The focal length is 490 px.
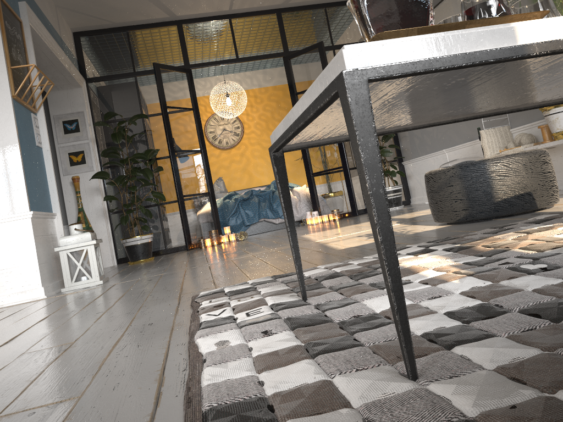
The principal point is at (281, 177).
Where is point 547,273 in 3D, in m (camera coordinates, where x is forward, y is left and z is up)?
(1.15, -0.63, -0.23)

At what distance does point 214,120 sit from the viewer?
9.03 meters

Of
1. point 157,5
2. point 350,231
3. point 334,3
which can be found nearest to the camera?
point 350,231

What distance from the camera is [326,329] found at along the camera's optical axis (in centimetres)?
103

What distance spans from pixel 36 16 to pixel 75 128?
1.90 meters

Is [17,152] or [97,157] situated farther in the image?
[97,157]

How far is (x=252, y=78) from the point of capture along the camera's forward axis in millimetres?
9284

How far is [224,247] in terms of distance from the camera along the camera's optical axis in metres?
5.09

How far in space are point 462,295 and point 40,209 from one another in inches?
130

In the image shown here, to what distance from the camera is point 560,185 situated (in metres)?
3.99

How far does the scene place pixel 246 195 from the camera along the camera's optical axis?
7.05 metres

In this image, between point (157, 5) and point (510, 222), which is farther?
point (157, 5)

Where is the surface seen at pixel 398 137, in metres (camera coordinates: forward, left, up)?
(6.82, -1.64, 0.57)

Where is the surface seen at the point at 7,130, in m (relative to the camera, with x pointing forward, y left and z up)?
(3.32, 1.87, 0.32)

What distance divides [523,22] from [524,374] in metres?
0.53

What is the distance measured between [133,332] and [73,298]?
1653mm

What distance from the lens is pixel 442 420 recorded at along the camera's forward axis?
22.0 inches

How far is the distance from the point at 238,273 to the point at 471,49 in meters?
1.98

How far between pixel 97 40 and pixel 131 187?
2.19 metres

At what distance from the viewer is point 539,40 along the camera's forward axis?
2.54ft

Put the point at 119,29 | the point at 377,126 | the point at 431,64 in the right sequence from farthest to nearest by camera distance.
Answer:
the point at 119,29
the point at 377,126
the point at 431,64

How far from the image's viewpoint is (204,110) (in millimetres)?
9068

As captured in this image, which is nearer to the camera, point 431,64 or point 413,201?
point 431,64
